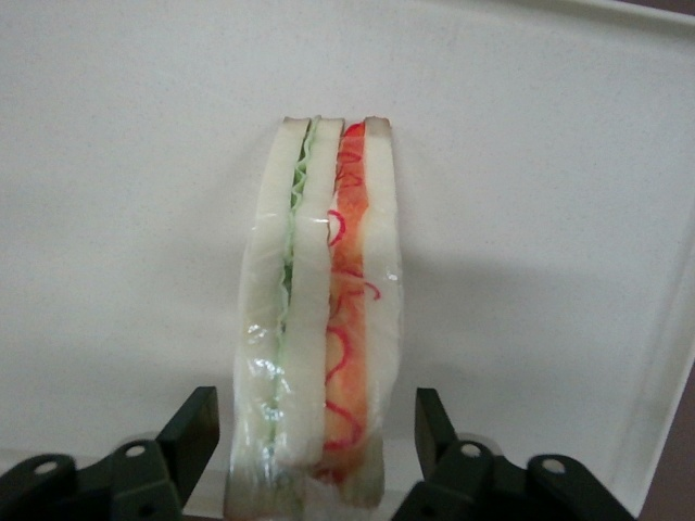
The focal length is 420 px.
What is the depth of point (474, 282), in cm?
20.3
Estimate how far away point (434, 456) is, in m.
0.116
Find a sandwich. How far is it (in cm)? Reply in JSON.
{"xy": [320, 315], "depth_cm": 12.5}
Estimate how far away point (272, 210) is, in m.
0.144
